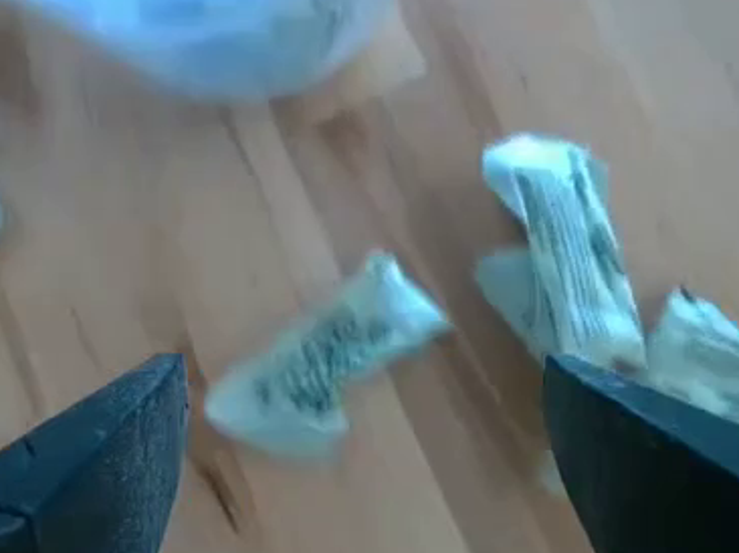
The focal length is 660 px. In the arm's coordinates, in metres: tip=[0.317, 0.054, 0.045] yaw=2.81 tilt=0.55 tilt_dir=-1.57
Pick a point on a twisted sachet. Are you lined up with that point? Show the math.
Twisted sachet: pixel (322, 356)
Where the gripper would land: (398, 375)
Gap right in the image: about -0.018 m
Gap up in the image: about 0.004 m
Image right, in the arm's axes = (cos(yaw), sin(yaw)) = (cos(2.81), sin(2.81)) = (-0.946, 0.326)
Image up, in the arm's axes = (-sin(yaw), cos(yaw)) = (-0.326, -0.946)
Move = gap right * image right + gap up * image up = -0.018 * (-0.946, 0.326) + 0.004 * (-0.326, -0.946) = (0.016, -0.010) m
Target = tip + move = (0.317, 0.054) + (0.016, -0.010) = (0.333, 0.044) m
Length of the move = sqrt(0.016^2 + (-0.010)^2) = 0.019 m
Lined up (within 0.02 m)? 0.019 < 0.02, so yes
